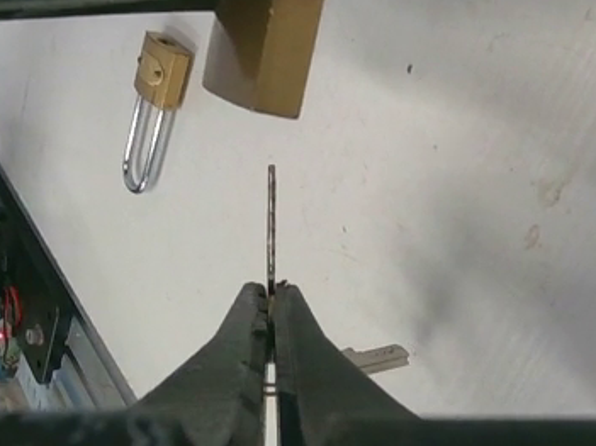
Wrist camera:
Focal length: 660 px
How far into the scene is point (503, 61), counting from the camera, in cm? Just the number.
17
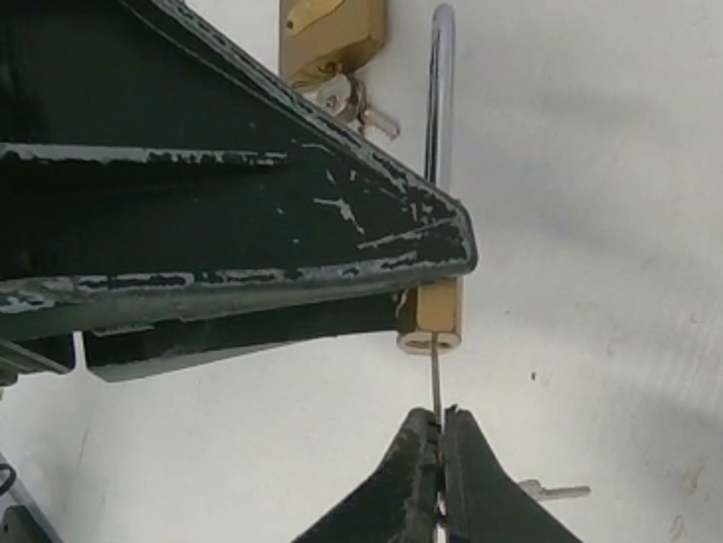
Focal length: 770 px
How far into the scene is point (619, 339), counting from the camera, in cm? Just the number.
21
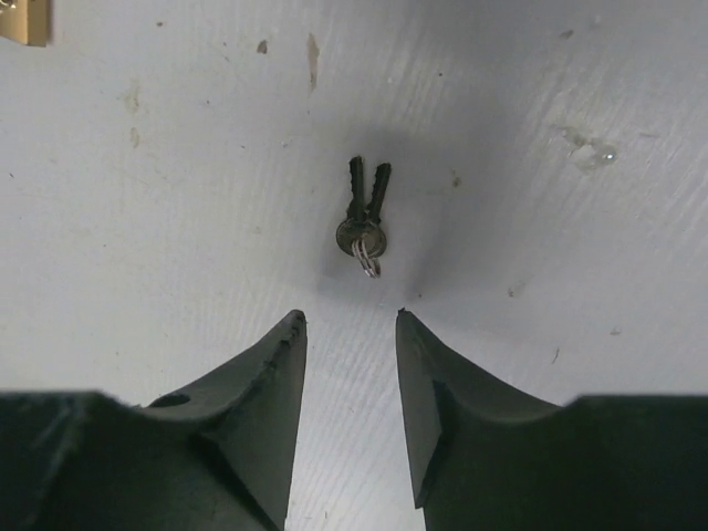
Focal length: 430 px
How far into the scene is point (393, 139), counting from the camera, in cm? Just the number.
13
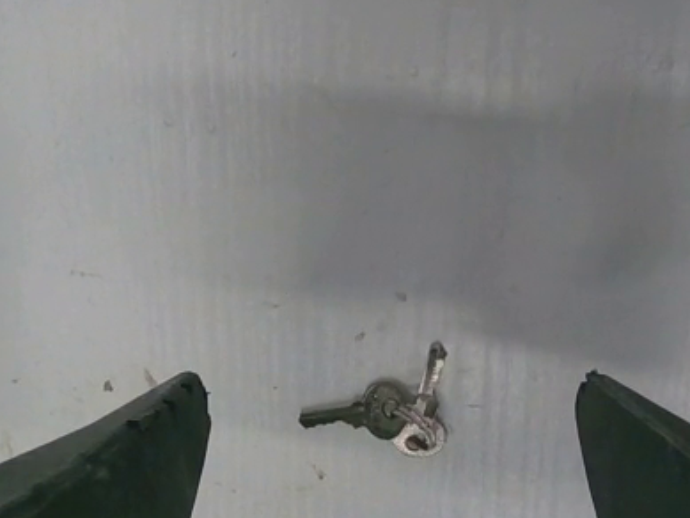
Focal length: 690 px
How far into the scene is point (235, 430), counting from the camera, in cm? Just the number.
21
